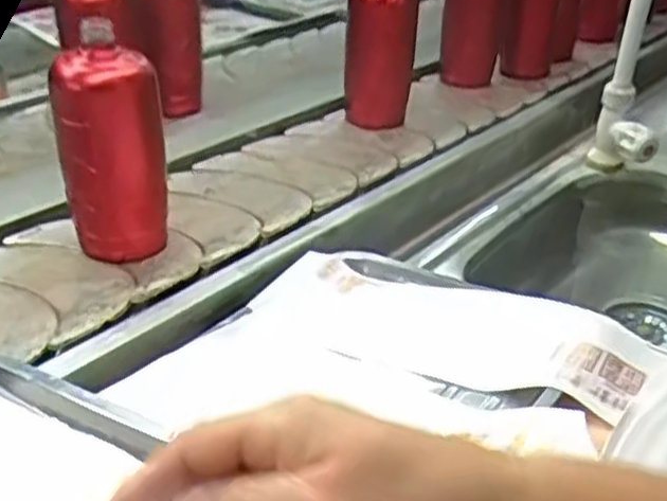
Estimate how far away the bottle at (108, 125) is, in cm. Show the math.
Edges: (94, 17), (126, 263)
Real size ≈ 20.8 cm
Size in the image = √((126 − 94)² + (263 − 17)²) = 248 px
Focal length ≈ 820 px
Distance = focal length × real size ÷ size in the image = 820 × 20.8 ÷ 248 = 68.8 cm
